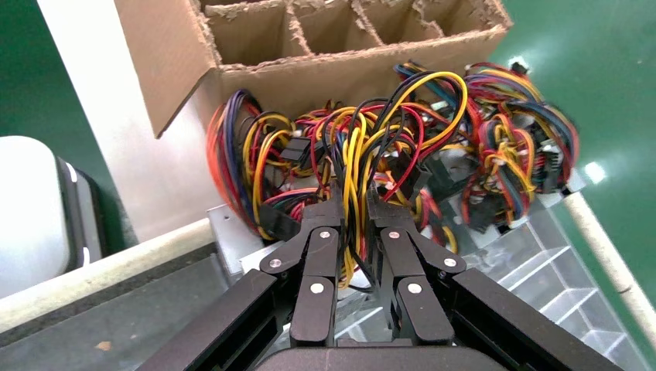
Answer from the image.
In terms of distance to the camera, which is greater: point (69, 348) or point (36, 166)? Reply in plain English. Ranking point (69, 348) and point (36, 166) by depth, the farther comes out as point (36, 166).
How far off is point (13, 233) from point (36, 166), in centimeters? Reply in plain English. Between point (36, 166) and point (13, 233), the distance is 16.3 cm.
From the camera, how far is point (574, 69), in centimeters? Reply in plain English. The scene depth at point (574, 69) is 182.9 cm.
